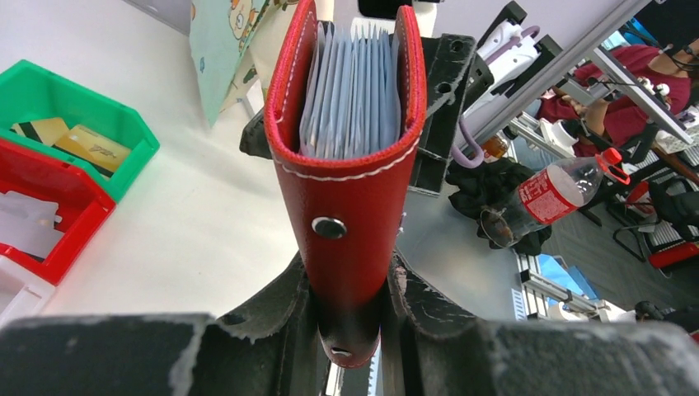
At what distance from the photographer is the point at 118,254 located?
46.1 cm

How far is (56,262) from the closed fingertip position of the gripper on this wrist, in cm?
41.1

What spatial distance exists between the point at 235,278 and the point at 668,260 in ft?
15.515

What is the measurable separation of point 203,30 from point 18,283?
435 millimetres

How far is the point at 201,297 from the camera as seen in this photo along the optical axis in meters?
0.486

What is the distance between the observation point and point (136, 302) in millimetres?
444

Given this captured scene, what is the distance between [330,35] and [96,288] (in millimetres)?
482

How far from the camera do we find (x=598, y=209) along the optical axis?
3.788 m

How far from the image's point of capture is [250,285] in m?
0.530

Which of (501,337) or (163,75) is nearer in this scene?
(501,337)

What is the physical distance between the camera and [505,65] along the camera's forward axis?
426 mm

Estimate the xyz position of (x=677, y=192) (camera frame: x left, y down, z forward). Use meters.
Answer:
(-3.226, -0.063, 3.527)

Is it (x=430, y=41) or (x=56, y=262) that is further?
(x=56, y=262)

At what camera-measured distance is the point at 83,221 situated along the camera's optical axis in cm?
42.4

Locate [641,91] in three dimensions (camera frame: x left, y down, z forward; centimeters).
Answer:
(-70.9, -26.5, 87.3)

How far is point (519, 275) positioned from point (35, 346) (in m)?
0.969

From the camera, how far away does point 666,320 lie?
834 millimetres

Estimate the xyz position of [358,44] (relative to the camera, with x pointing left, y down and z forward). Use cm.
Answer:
(-0.1, -3.9, 8.9)

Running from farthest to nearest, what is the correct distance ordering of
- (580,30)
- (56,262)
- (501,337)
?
(580,30)
(56,262)
(501,337)

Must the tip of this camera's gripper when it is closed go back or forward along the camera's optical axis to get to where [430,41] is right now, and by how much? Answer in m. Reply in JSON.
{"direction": "forward", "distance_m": 0.075}

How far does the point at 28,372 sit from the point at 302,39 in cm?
7.4

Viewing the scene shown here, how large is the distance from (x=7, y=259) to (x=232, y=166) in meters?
0.327

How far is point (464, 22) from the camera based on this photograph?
721 mm

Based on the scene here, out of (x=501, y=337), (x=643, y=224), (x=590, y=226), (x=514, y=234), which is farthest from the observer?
(x=643, y=224)

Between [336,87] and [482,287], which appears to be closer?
[336,87]

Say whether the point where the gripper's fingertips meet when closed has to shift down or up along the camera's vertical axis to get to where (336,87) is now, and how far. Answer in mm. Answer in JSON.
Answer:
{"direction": "up", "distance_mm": 43}

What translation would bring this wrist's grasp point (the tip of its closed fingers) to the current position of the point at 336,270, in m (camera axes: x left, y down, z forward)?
(0.002, -0.002, -0.067)
